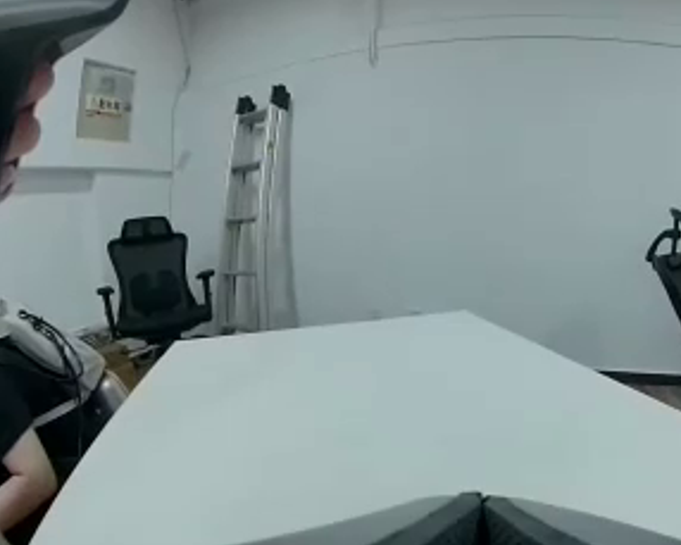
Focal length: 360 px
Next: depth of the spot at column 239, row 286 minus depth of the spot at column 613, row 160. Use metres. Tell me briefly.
Around 2.79 meters, I think.
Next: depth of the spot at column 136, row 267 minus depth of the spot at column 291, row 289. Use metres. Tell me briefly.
Around -1.96 meters, I think.
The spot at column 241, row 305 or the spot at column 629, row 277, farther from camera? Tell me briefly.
The spot at column 241, row 305 lies farther out.
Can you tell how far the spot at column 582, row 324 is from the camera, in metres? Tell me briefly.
I'd estimate 4.48 meters.
